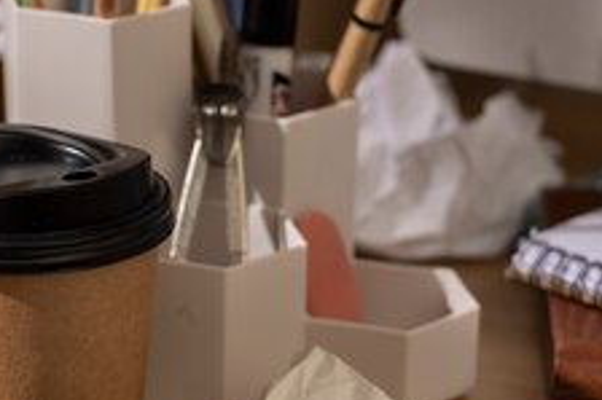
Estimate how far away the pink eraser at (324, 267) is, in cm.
81.8
